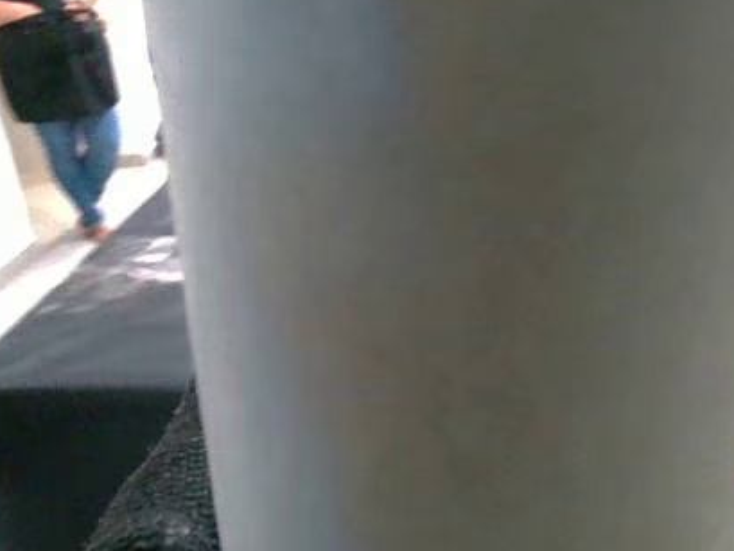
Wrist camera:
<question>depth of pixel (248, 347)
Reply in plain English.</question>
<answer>About 0.053 m.</answer>
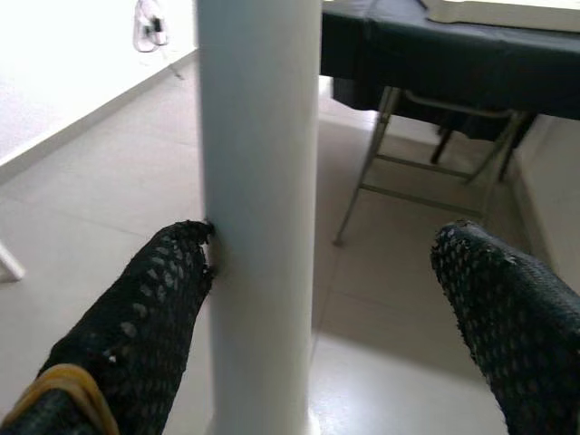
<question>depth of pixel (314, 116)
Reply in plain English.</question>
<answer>About 0.094 m.</answer>
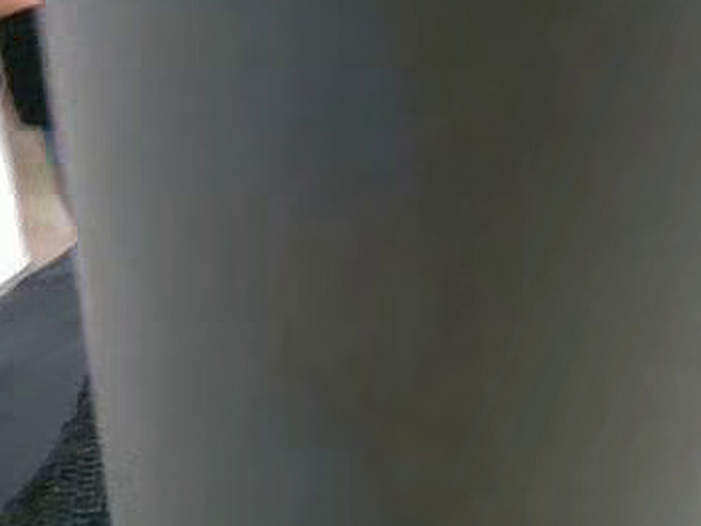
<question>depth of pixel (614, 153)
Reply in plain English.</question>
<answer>About 0.044 m.</answer>
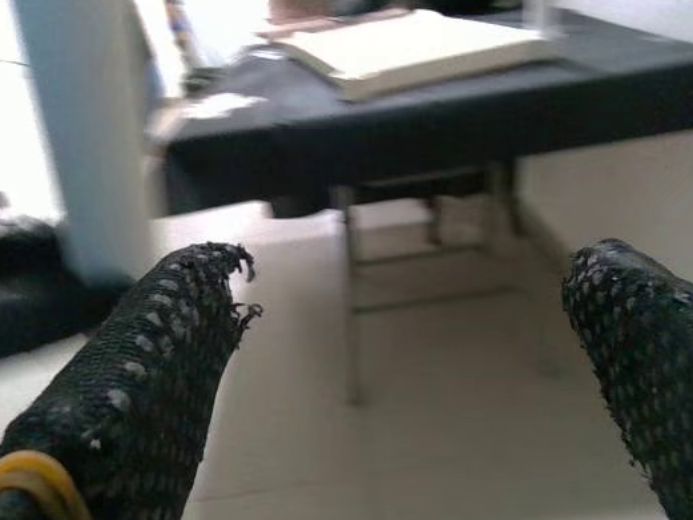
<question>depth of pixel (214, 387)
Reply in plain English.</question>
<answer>About 0.087 m.</answer>
